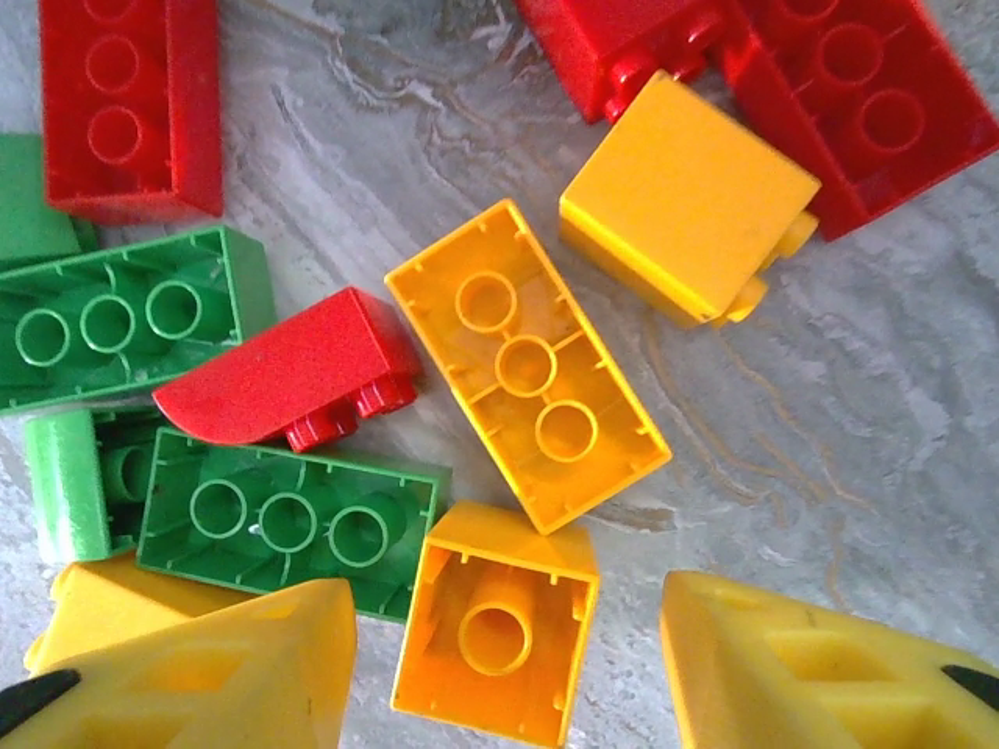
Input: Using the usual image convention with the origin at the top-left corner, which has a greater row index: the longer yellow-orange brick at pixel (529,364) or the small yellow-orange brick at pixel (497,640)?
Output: the small yellow-orange brick
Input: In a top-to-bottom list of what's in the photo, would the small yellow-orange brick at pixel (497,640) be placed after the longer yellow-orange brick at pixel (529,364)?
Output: yes
